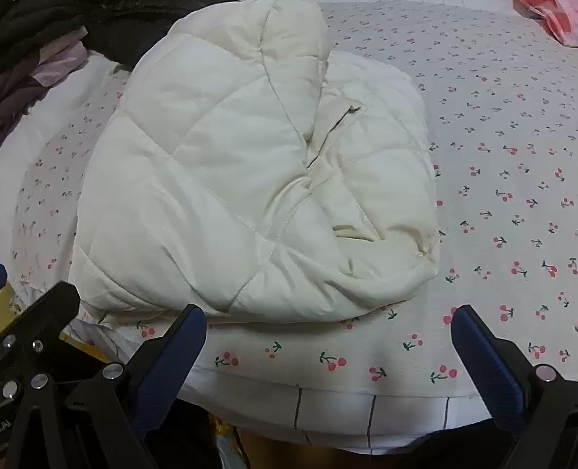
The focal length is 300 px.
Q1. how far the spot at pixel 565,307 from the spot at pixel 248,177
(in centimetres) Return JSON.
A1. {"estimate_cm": 28.3}

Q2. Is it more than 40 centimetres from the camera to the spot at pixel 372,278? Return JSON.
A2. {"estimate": false}

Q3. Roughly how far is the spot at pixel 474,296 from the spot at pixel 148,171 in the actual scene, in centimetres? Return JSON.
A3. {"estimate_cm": 26.5}

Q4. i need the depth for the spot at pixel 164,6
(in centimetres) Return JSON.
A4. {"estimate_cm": 52.3}

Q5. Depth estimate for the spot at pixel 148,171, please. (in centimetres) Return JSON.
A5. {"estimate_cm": 19.3}

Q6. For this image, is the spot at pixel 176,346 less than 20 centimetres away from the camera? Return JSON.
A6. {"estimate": true}

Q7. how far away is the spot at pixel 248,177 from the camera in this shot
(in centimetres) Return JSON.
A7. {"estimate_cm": 19.7}

